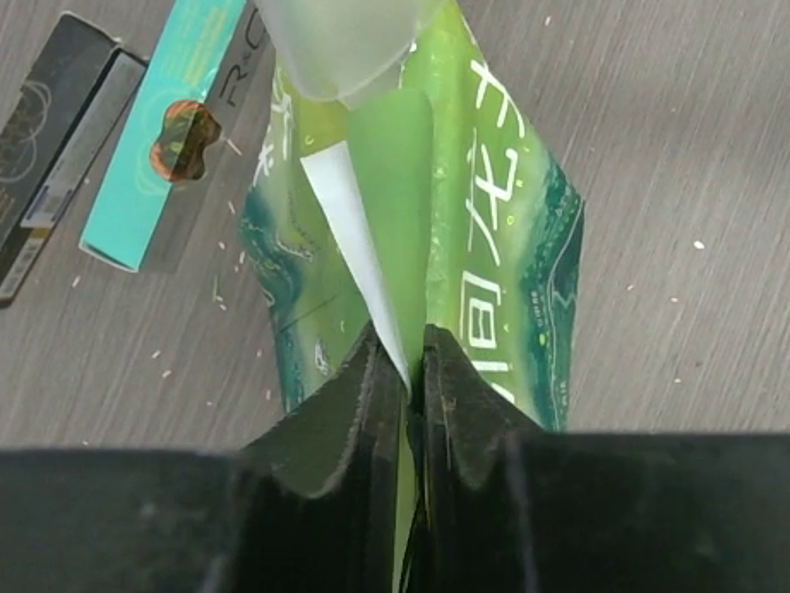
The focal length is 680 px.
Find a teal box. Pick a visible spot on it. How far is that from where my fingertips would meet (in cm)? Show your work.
Where the fingertips would meet: pixel (409, 336), depth ≈ 14.9 cm
Teal box: pixel (151, 197), depth ≈ 38.3 cm
Ahead = object depth - fingertip depth = 38.3 - 14.9 = 23.4 cm
Right of the fingertips ≈ -15.3 cm
Down from the fingertips ≈ -5.0 cm
Distance = sqrt(ahead^2 + right^2 + down^2) = sqrt(23.4^2 + (-15.3)^2 + (-5.0)^2) = 28.4 cm
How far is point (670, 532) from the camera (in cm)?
3.2
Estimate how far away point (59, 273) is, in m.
0.437
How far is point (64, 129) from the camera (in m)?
0.390
